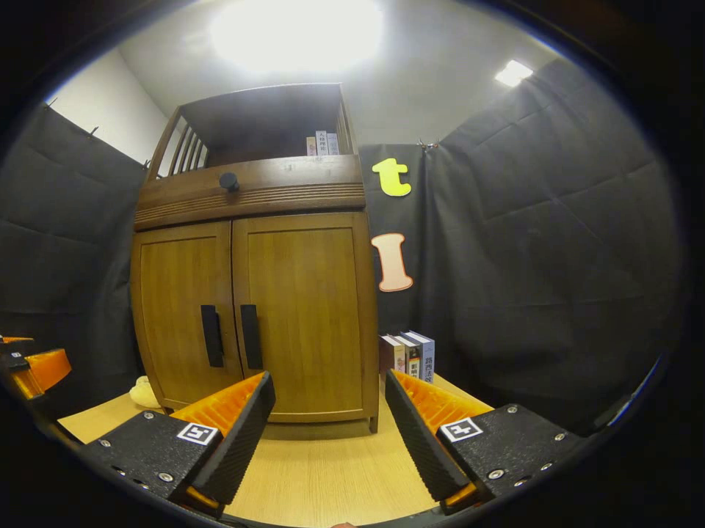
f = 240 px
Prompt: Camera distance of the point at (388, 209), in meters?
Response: 1.216 meters

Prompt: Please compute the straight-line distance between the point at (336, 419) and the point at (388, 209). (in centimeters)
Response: 109.9 centimeters

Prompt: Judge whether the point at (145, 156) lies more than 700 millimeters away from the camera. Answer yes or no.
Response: Yes

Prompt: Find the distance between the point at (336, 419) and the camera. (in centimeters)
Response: 42.2 centimeters

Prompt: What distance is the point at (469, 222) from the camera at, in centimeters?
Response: 91.0 centimeters

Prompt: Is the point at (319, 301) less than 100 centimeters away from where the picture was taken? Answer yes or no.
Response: Yes

